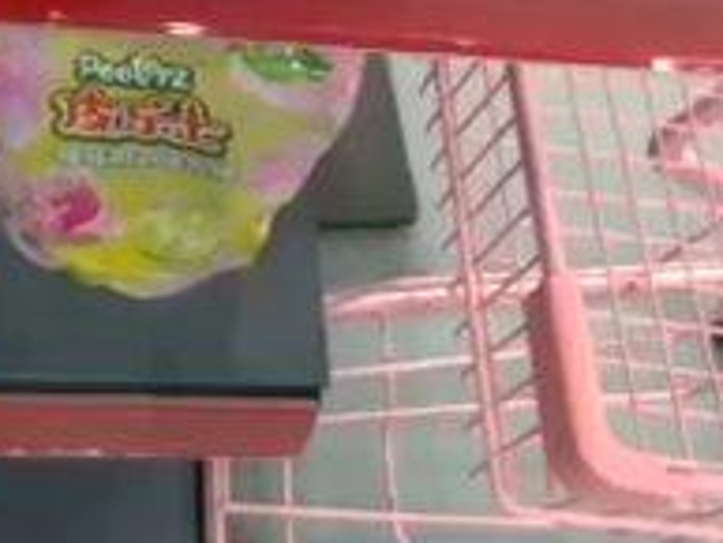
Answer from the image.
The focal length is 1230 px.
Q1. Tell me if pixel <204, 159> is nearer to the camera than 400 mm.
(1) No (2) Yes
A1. 1

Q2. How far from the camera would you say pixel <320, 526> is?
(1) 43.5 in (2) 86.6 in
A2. 1

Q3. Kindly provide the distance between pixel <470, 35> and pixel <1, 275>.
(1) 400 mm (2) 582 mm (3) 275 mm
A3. 1

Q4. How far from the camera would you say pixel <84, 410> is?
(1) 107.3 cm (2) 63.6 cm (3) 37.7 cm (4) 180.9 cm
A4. 2

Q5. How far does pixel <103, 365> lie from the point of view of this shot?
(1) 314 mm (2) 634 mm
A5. 2

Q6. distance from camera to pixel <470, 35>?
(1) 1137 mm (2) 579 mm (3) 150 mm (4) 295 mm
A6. 4

